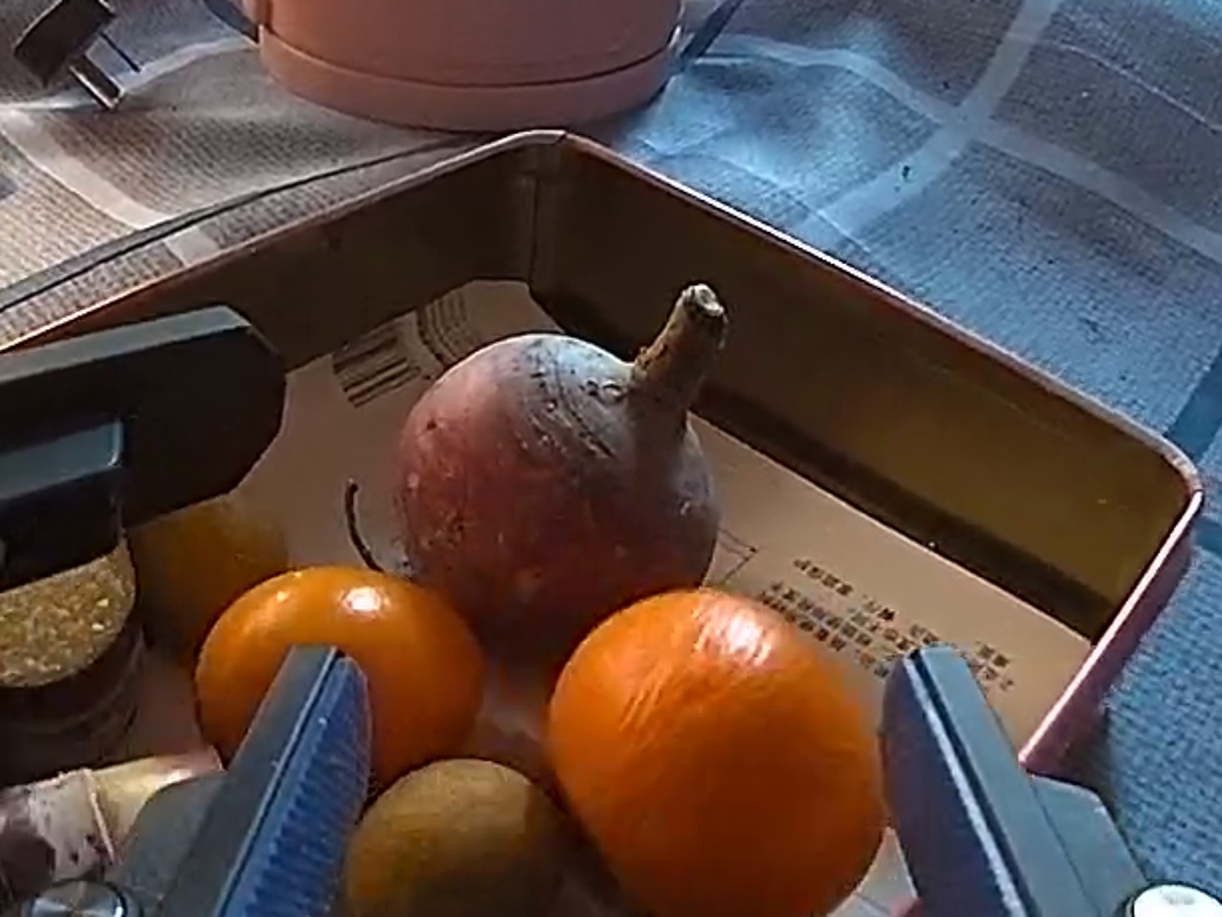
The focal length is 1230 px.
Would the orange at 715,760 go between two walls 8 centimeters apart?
Yes

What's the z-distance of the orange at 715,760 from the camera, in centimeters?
13.3

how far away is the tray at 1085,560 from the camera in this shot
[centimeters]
20.0

